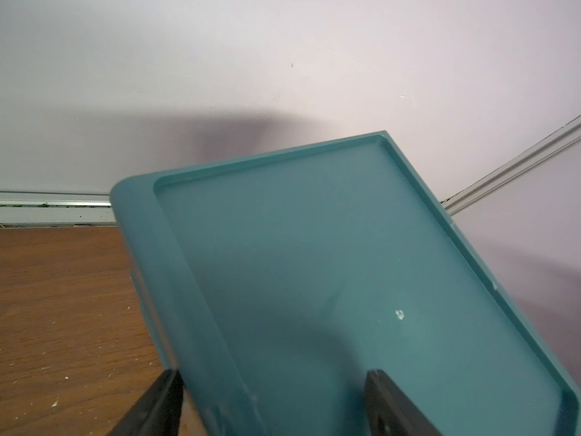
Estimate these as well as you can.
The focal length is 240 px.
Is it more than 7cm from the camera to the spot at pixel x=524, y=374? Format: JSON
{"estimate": true}
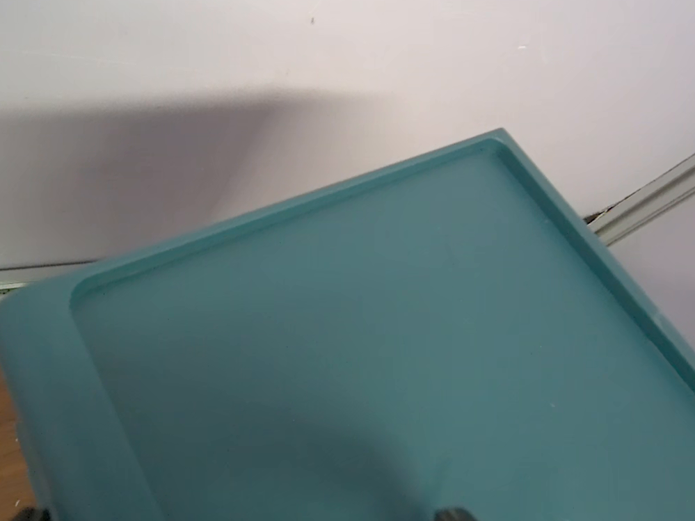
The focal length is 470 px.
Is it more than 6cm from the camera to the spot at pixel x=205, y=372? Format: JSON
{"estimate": true}
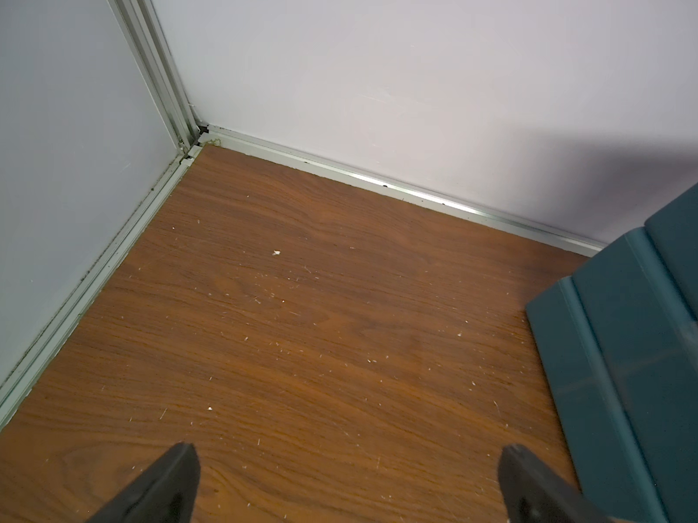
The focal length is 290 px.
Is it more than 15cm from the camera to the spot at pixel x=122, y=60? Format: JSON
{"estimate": true}
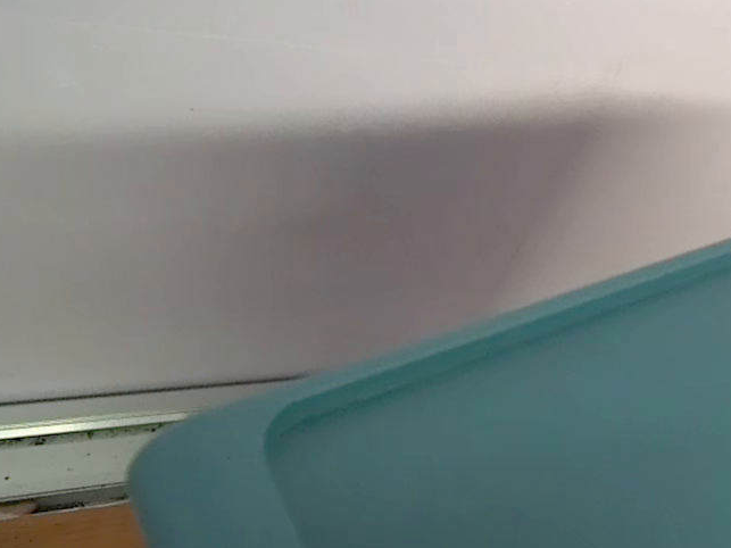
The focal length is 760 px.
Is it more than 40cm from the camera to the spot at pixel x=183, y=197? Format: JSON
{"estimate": false}
